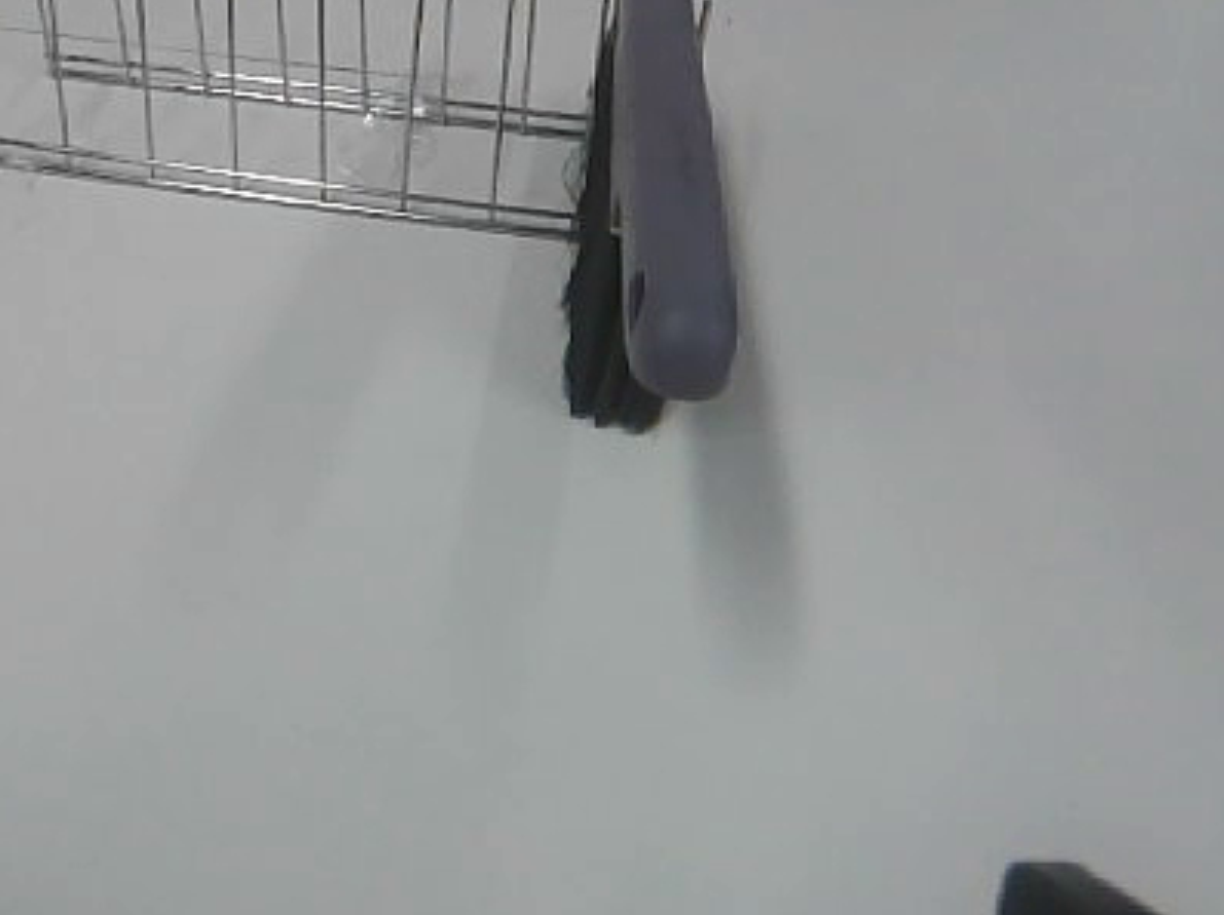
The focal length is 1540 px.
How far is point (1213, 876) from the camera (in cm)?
43.1
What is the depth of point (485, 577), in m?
0.498
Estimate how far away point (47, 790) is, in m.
0.430
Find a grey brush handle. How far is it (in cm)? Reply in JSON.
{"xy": [679, 278], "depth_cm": 42.0}
